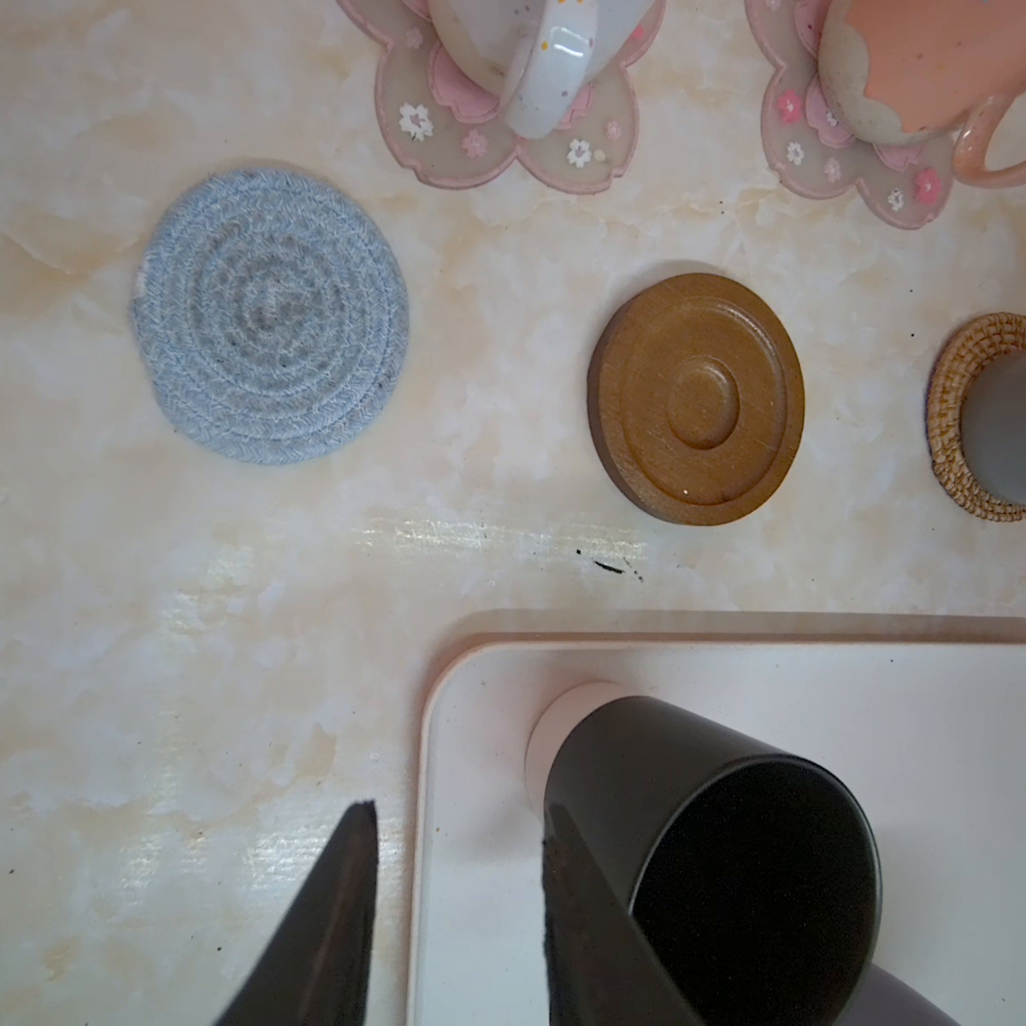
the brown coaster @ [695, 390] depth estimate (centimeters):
27.1
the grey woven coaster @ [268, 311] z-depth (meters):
0.226
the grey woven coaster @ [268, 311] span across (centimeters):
10.3
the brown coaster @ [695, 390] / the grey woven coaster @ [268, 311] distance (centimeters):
19.3
